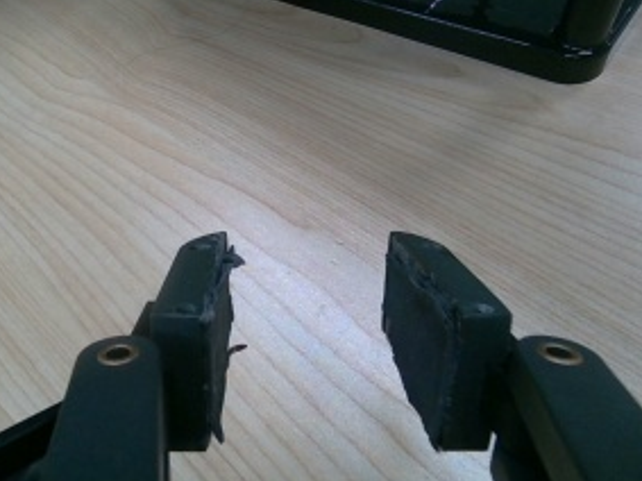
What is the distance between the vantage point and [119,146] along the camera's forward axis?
21.6cm

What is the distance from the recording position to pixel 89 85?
0.795 feet

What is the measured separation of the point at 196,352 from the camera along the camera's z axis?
72 millimetres

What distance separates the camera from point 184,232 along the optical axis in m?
0.187

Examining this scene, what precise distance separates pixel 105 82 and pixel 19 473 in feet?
0.736

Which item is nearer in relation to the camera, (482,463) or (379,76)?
(482,463)

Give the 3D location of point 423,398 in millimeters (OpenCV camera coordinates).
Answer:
(17, 27, 85)

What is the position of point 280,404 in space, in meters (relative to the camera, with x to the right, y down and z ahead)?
(-0.013, 0.050, 0.149)

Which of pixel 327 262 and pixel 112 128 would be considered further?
pixel 112 128

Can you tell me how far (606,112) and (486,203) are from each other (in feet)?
0.195

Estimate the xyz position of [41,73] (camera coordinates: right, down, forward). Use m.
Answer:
(-0.151, -0.091, 0.253)

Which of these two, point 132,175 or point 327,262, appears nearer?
point 327,262

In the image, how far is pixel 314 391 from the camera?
150 mm

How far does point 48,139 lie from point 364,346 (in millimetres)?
180

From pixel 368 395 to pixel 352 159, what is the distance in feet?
0.297

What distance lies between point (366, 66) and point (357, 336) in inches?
4.90

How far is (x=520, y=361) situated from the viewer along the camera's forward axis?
71mm

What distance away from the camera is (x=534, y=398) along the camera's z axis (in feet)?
0.214

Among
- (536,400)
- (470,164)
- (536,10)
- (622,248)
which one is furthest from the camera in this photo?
(536,10)

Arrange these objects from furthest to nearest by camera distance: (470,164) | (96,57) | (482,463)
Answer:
1. (96,57)
2. (470,164)
3. (482,463)

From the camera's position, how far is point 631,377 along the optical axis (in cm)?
14.3

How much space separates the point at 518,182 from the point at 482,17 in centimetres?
7.8

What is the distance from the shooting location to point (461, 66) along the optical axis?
8.38 inches
